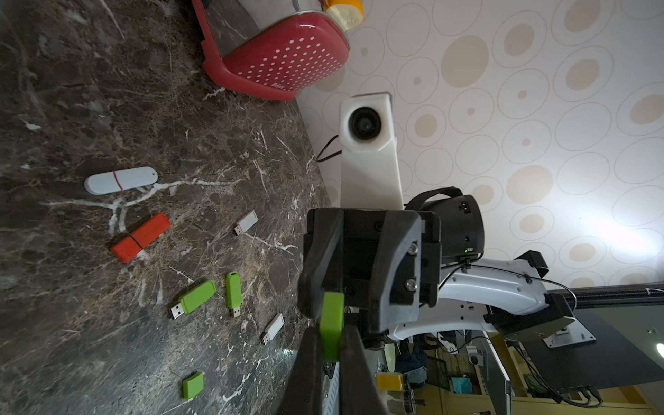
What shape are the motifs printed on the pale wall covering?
Round or oval
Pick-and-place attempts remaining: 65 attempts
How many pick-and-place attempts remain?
65 attempts
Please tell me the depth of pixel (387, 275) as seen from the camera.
Estimated at 10.4 cm.
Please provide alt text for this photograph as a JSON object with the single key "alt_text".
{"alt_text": "A robotic gripper holds a green object above a dark marbled surface on which several small USB drives are scattered."}
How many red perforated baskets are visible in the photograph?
One
